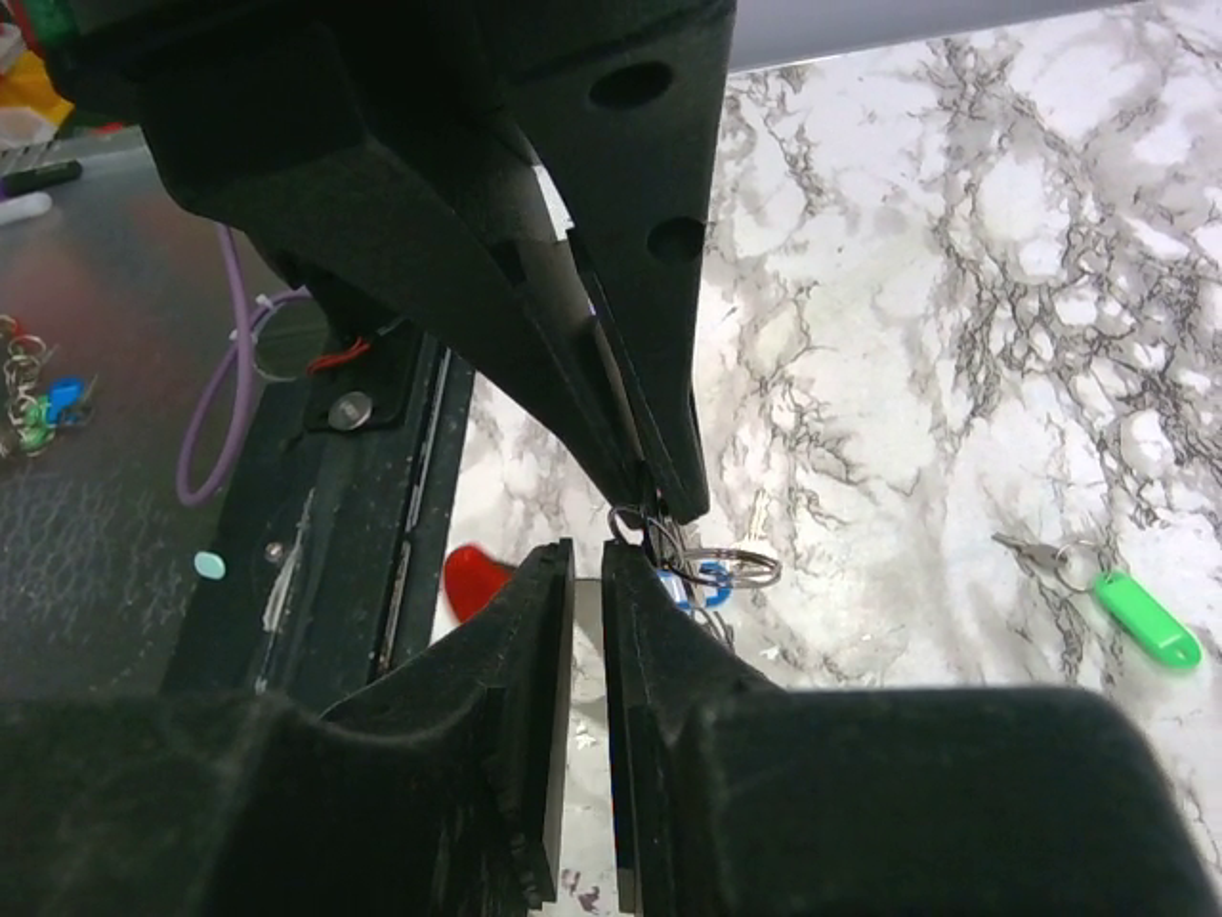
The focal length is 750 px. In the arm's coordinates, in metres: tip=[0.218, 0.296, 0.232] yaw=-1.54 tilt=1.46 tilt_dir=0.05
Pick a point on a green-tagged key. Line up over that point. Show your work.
Green-tagged key: pixel (1165, 639)
Spot straight below the gripper: (587, 562)
Gap right in the picture: about 0.204 m
Gap up in the picture: about 0.045 m (measured in the arm's xy plane; from this camera angle, the point appears below the landing spot)
Picture right, in the arm's axes = (cos(yaw), sin(yaw)) = (cos(-1.54), sin(-1.54)) = (0.031, -1.000)
Picture up, in the arm's axes = (-sin(yaw), cos(yaw)) = (1.000, 0.031)
Move = gap right * picture right + gap up * picture up = 0.204 * (0.031, -1.000) + 0.045 * (1.000, 0.031) = (0.051, -0.203) m
Target = tip + move = (0.218, 0.296) + (0.051, -0.203) = (0.269, 0.093) m
Length of the move = sqrt(0.051^2 + (-0.203)^2) = 0.209 m
Lined up to begin with (within 0.02 m)? 0.209 >= 0.02, so no
